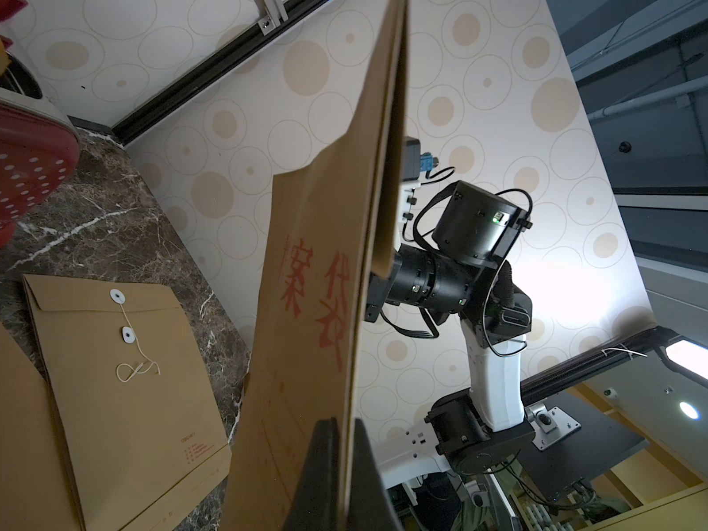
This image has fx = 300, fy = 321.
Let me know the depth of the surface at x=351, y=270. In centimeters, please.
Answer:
The depth is 9 cm.
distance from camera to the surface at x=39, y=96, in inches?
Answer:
Roughly 9 in.
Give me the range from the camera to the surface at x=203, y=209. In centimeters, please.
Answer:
72 cm from the camera.
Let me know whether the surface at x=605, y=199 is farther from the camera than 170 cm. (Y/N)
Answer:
N
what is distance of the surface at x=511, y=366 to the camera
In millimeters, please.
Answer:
353 mm, roughly.
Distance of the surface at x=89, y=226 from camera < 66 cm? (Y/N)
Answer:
Y
